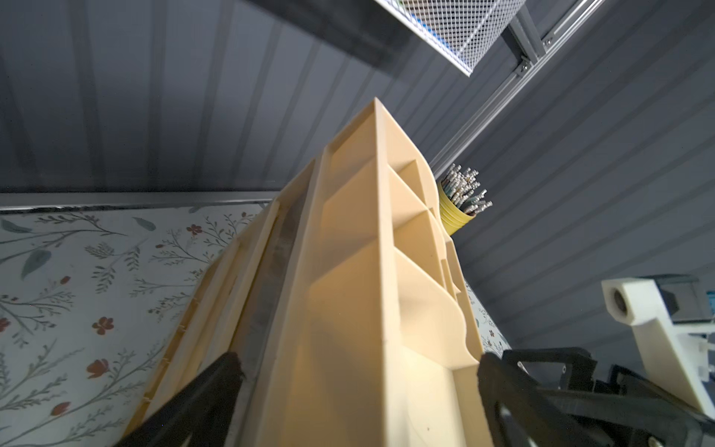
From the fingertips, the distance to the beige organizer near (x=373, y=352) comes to 31 millimetres.
